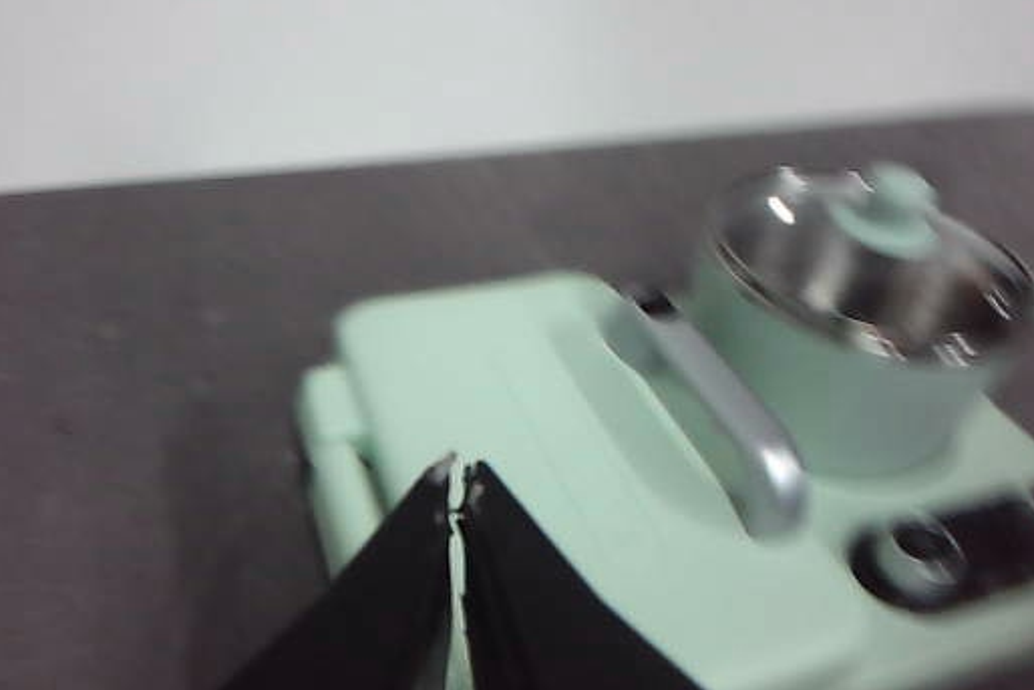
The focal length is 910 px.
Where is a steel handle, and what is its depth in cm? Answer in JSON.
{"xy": [715, 405], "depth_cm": 39.4}
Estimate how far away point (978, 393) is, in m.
0.429
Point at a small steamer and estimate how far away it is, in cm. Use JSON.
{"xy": [866, 345], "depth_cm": 40.5}
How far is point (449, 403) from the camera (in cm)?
43.0
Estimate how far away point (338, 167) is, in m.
0.791
